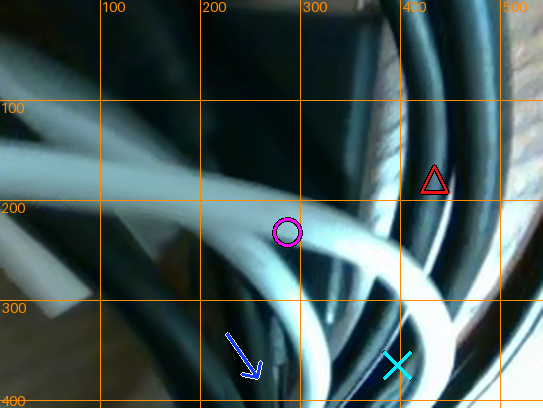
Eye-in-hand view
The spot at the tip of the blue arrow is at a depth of 9 cm.
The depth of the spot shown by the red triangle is 8 cm.
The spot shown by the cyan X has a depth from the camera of 10 cm.
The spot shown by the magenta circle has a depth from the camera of 8 cm.
